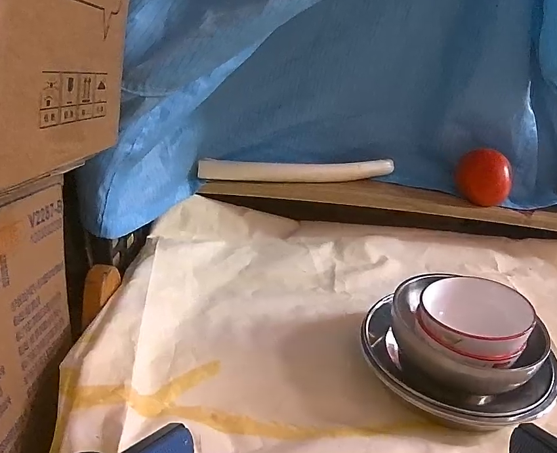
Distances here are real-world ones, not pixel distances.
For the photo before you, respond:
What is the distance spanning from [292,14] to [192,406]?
28.6 centimetres

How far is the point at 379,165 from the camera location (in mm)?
579

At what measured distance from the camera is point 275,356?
0.363m

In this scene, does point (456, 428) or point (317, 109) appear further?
point (317, 109)

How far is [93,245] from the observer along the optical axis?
405 millimetres

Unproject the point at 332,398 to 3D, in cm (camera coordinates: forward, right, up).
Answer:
(32.9, 3.7, -12.0)

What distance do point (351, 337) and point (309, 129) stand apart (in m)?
0.270

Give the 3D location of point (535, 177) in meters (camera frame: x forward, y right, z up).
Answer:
(0.603, 0.343, 0.077)

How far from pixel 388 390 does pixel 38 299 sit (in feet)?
0.839

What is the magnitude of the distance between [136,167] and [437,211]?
0.332 m

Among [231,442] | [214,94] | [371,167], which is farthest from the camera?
[371,167]

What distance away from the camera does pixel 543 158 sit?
60.0cm

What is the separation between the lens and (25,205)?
280mm

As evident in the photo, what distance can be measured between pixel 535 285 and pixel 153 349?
431mm

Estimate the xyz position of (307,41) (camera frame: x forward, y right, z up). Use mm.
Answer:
(524, 26, 208)

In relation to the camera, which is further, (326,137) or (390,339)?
(326,137)

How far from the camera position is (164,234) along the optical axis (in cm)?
52.8

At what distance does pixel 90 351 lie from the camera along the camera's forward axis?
30.1 cm

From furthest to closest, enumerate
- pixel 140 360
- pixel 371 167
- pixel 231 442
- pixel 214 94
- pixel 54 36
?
pixel 371 167, pixel 214 94, pixel 140 360, pixel 231 442, pixel 54 36

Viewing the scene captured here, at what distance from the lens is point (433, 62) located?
21.63 inches

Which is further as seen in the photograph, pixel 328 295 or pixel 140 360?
pixel 328 295

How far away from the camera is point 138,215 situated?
17.44 inches

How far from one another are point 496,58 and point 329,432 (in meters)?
0.457
